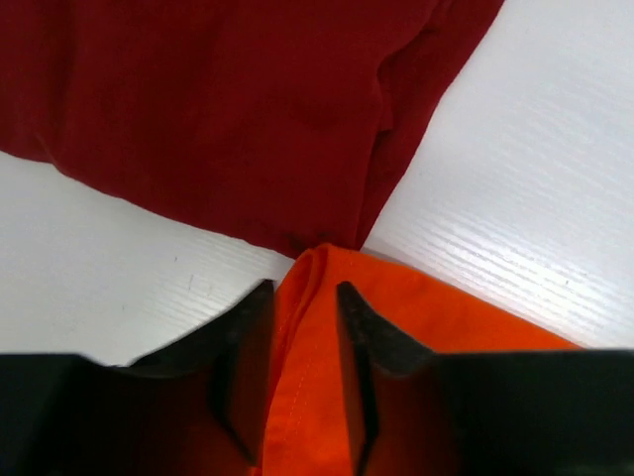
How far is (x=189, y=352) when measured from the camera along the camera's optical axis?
0.08 meters

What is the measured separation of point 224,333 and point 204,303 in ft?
0.40

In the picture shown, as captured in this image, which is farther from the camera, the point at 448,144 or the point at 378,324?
the point at 448,144

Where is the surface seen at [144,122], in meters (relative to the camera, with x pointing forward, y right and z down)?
(0.167, -0.076, -0.052)

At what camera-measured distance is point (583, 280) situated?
19.6cm

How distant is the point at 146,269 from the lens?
20.4cm

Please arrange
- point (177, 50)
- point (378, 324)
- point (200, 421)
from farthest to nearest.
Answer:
point (177, 50) → point (378, 324) → point (200, 421)

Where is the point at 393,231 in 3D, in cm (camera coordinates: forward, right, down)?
(19.6, 3.7, -0.6)

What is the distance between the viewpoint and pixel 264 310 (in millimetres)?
126

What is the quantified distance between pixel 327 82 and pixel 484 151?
0.283 feet

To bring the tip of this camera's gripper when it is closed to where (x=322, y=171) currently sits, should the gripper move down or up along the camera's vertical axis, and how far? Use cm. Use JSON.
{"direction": "up", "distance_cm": 4.9}

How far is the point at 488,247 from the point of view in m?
0.20

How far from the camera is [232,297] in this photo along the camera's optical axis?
204 mm

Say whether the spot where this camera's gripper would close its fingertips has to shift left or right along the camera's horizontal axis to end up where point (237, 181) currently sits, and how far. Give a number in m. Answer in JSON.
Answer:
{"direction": "left", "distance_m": 0.032}

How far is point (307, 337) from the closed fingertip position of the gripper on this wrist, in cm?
5.2

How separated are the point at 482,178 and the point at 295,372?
135 mm

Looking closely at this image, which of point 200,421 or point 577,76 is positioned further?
point 577,76

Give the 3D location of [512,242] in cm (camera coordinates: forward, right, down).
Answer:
(19.5, 9.7, -0.1)

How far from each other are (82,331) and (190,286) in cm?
6.7

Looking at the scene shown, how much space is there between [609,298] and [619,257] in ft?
0.07

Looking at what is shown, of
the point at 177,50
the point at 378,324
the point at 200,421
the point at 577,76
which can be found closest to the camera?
the point at 200,421

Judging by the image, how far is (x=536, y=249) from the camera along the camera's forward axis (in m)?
0.20

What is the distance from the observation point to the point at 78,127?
16.8 centimetres

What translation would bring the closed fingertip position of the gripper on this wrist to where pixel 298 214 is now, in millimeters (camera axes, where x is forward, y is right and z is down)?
(31, -4, -30)

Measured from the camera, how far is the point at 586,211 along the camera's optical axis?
7.54 inches

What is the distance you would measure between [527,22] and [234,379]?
0.20m

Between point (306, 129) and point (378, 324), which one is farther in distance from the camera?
point (306, 129)
